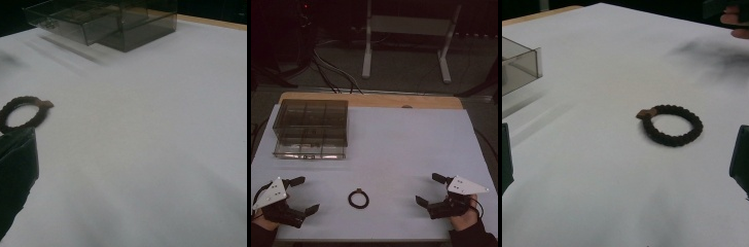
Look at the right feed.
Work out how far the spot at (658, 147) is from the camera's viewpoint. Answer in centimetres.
21.0 centimetres
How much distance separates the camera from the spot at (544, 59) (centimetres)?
32.7 centimetres
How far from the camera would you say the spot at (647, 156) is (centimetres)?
19.9 centimetres
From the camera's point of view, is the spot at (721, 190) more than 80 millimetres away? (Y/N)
Y
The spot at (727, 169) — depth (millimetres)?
201 millimetres
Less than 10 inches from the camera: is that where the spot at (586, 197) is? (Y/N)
Y
